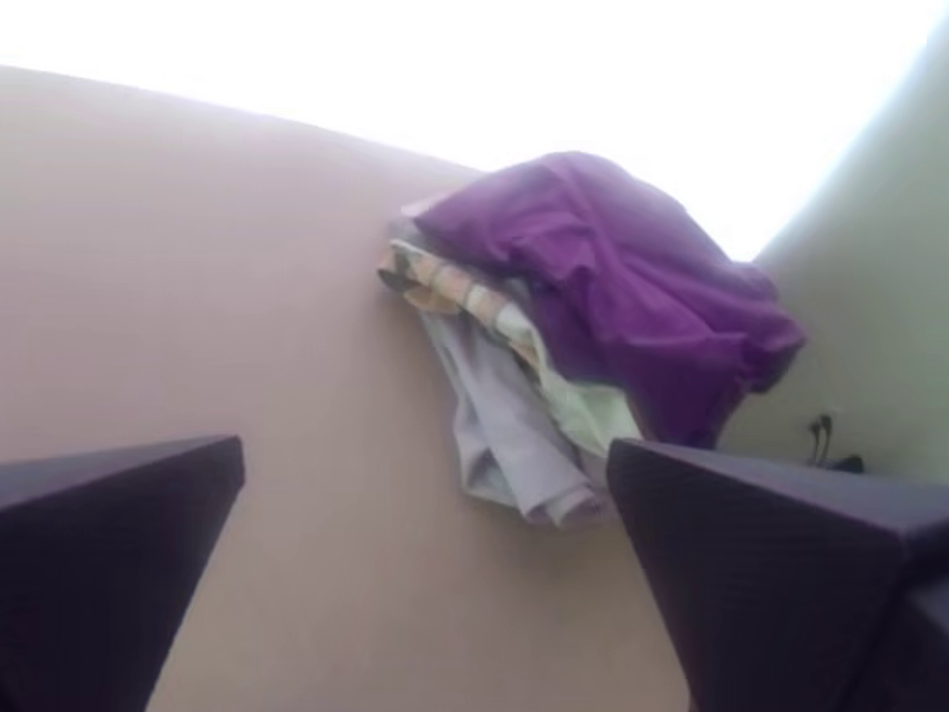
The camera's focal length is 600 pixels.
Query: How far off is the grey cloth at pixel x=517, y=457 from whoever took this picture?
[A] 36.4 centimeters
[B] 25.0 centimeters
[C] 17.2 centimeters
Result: A
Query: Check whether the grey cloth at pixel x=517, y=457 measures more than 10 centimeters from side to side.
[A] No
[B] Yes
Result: A
